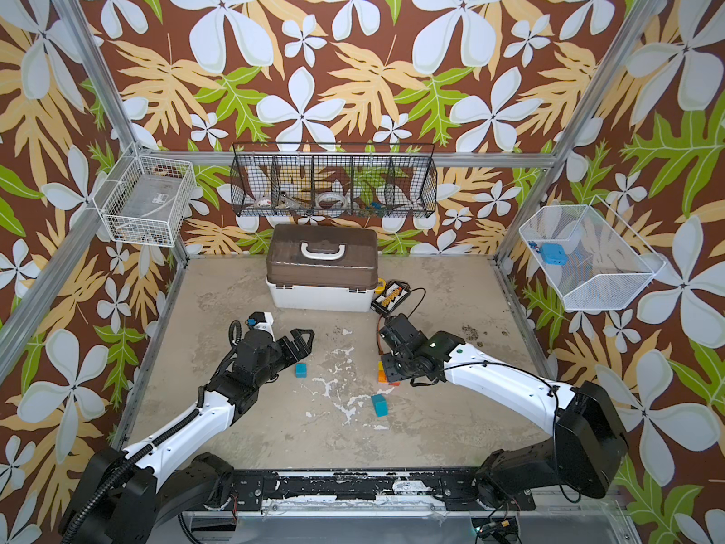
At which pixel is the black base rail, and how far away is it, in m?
(419, 490), 0.766 m
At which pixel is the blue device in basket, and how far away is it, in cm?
(552, 253), 87.4 cm
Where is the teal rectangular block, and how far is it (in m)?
(380, 404), 0.883 m
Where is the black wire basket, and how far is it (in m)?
(275, 178), 0.980 m
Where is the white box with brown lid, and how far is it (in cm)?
(308, 267), 90.8 cm
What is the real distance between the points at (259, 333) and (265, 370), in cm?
8.4
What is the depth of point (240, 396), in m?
0.605
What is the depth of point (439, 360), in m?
0.574
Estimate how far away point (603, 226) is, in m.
0.796
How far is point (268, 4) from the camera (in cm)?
69.4
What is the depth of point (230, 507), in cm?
73.2
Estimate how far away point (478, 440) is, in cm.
83.2
